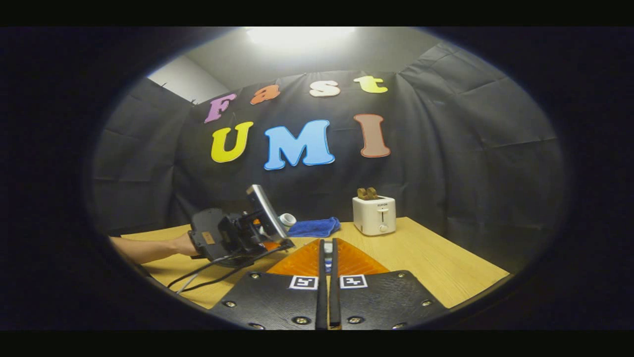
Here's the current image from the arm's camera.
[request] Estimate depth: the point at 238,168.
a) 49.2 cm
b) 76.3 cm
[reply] b
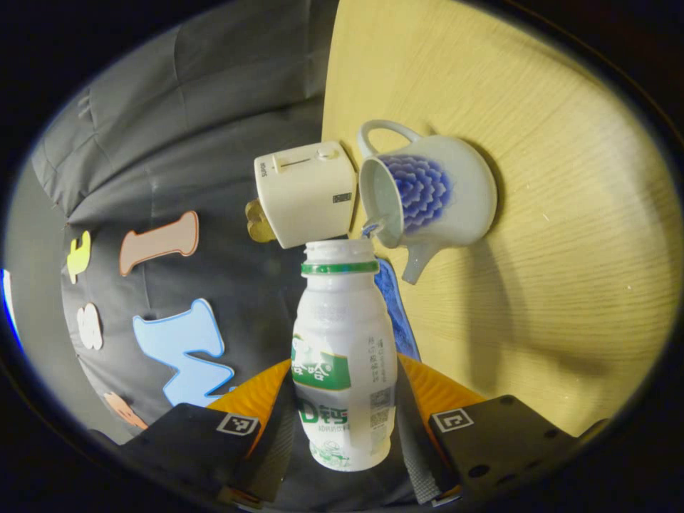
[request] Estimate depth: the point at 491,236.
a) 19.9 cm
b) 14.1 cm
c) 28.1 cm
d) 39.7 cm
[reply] b
